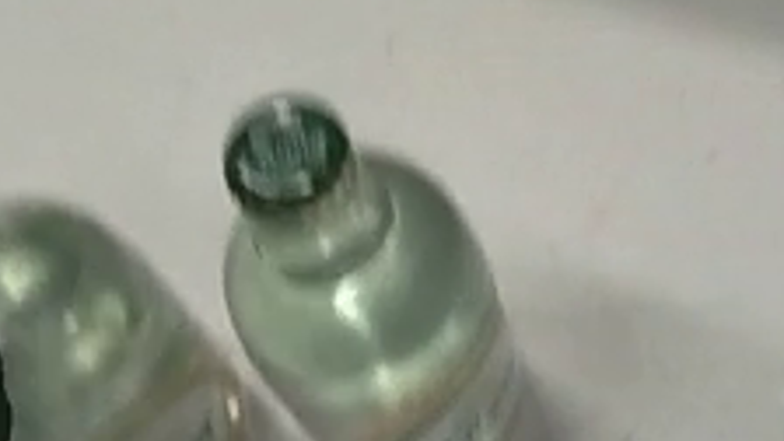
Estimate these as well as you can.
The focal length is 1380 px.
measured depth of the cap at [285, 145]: 28.6 centimeters
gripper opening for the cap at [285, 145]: 2.6 centimeters
